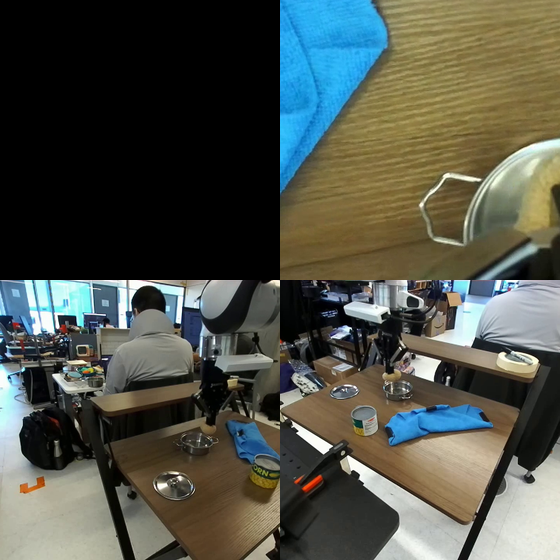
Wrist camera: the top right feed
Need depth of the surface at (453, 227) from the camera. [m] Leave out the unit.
0.287
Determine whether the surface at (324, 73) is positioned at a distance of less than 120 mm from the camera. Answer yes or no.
No.
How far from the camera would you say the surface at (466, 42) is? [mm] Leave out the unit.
265
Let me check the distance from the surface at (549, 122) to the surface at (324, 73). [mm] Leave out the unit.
117
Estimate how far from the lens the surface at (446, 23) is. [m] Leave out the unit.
0.265
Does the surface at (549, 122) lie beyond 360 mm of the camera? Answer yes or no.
No.
